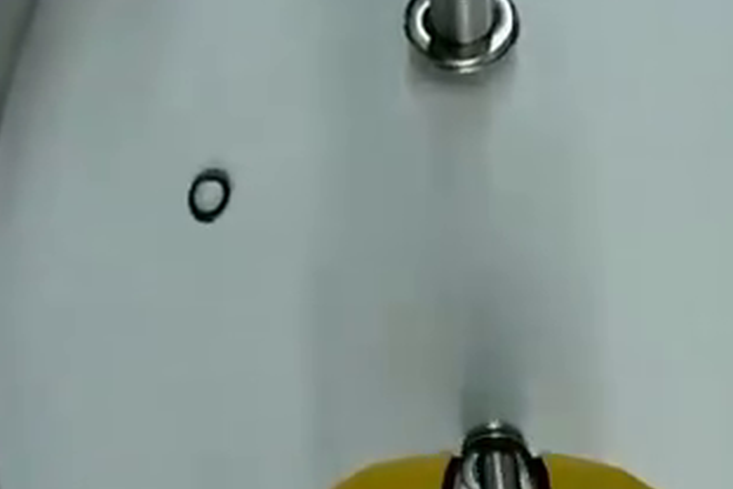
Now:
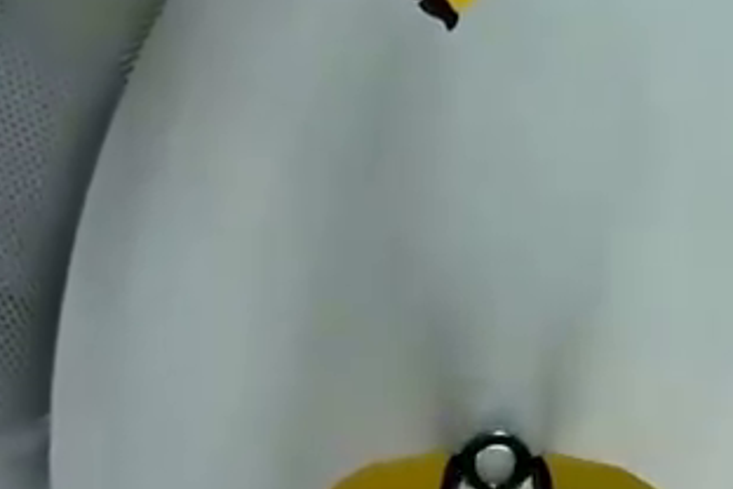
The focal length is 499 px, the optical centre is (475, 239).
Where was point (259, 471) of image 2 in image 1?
[90, 257]
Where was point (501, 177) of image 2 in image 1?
[213, 23]
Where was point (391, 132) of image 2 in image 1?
[155, 24]
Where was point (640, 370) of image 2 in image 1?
[306, 106]
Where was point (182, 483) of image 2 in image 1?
[53, 291]
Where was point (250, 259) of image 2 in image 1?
[84, 126]
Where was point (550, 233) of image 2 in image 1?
[241, 42]
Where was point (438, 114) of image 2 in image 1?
[180, 4]
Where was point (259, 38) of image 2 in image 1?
[89, 6]
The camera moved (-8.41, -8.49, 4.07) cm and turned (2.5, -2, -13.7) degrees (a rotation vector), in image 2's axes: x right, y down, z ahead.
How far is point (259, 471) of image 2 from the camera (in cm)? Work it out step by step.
Match in image 1: (90, 257)
Lens distortion: too large to triangulate
Depth ~ 11.7 cm
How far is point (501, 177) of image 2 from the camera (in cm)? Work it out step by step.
Match in image 1: (213, 23)
Lens distortion: too large to triangulate
Depth ~ 13.4 cm
